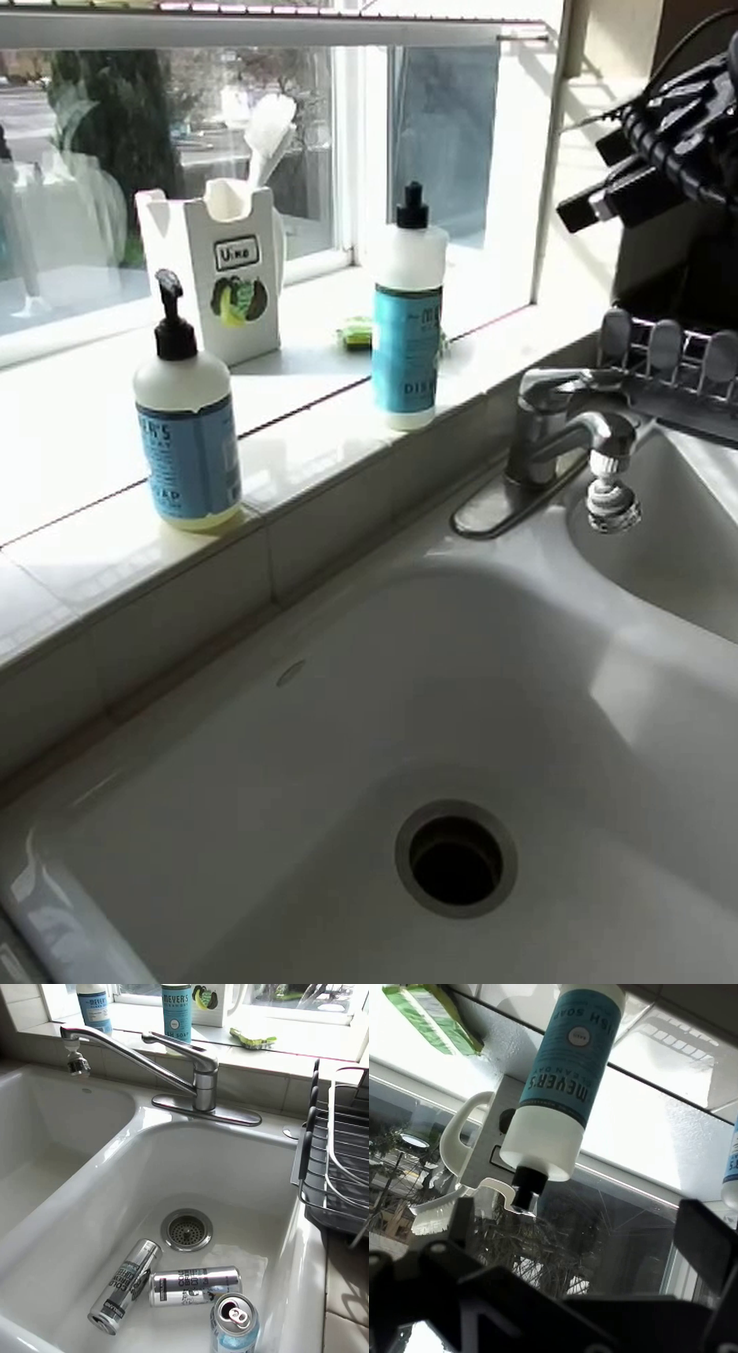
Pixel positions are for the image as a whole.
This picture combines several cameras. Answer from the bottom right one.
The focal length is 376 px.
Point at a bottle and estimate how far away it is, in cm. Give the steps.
Location: (561, 1071)
Edge pixels: (526, 1084), (592, 1106)
Size in pixels = √((592 - 526)² + (1106 - 1084)²) = 70 px
True size ≈ 6.0 cm
Distance from the camera = focal length · true size / size in pixels = 376 · 6.0 / 70 = 32.2 cm
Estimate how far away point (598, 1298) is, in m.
0.096
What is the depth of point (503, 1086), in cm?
55.1
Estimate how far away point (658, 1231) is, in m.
0.895
